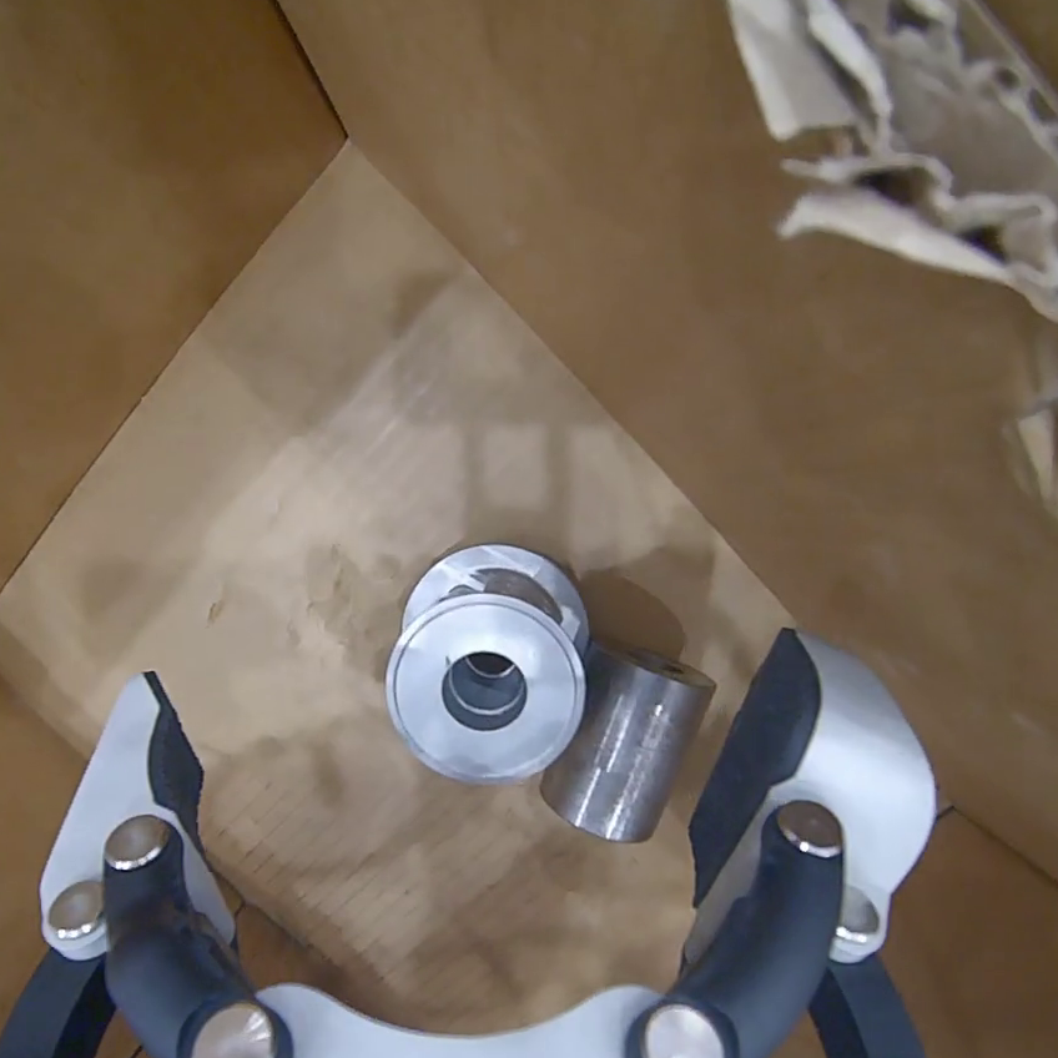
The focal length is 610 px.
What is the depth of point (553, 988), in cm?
22.5
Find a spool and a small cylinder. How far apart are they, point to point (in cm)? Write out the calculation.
Spool: at (502, 715), depth ≈ 14.2 cm
Small cylinder: at (613, 779), depth ≈ 16.5 cm
Offset across the image ≈ 3.8 cm
Depth offset = 16.5 - 14.2 = 2.3 cm
Distance = sqrt(offset across the image^2 + depth offset^2) = sqrt(3.8^2 + 2.3^2) = 4.4 cm
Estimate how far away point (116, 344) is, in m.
0.161
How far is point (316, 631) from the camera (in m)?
0.203
